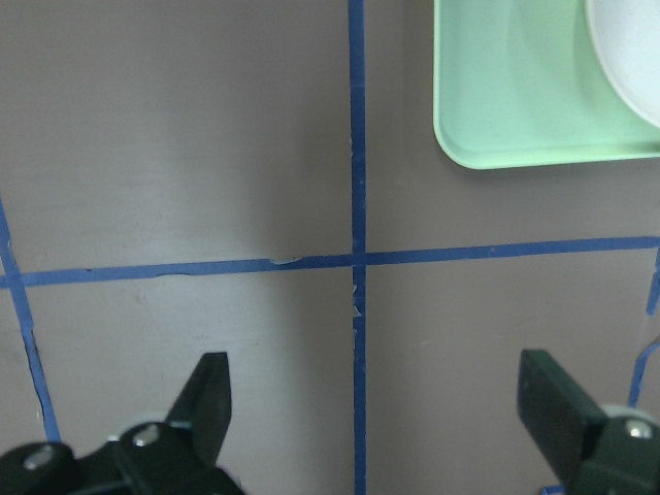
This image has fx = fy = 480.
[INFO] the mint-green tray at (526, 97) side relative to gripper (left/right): right
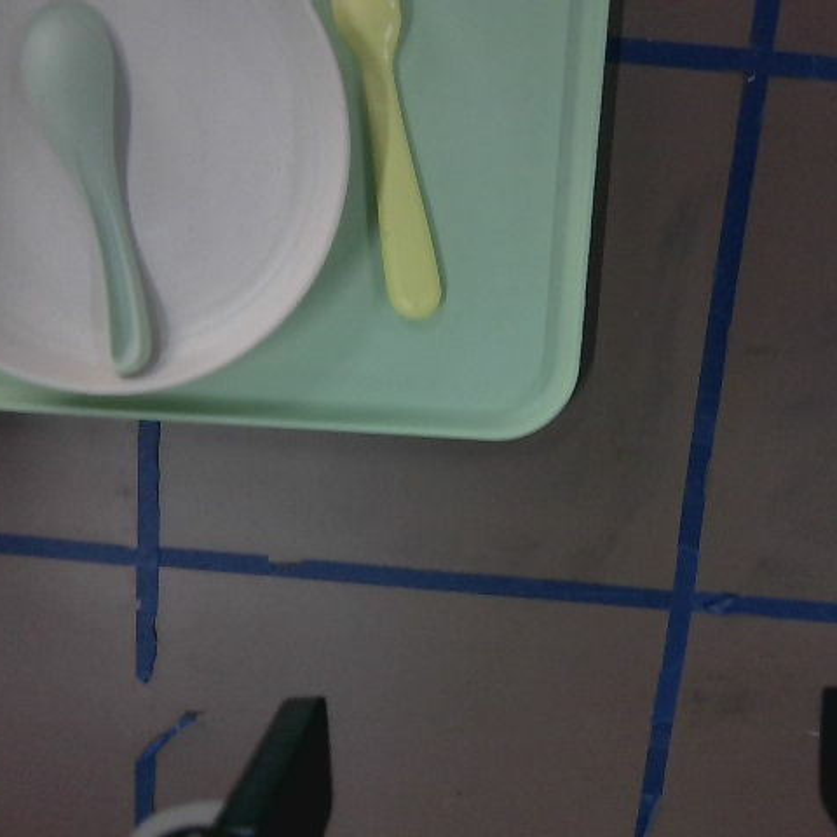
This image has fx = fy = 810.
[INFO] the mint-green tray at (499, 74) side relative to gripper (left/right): left
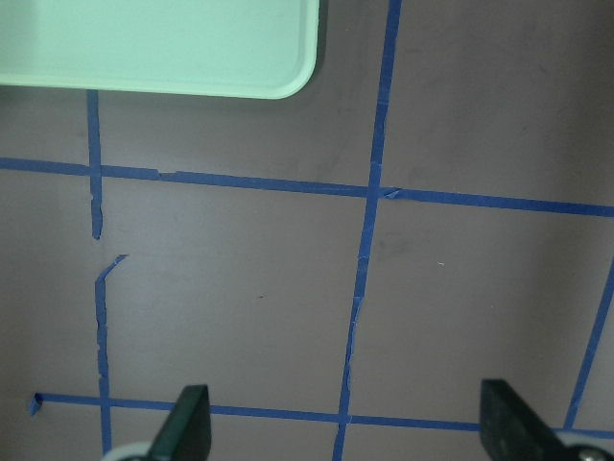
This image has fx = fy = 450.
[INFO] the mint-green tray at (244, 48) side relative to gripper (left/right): left
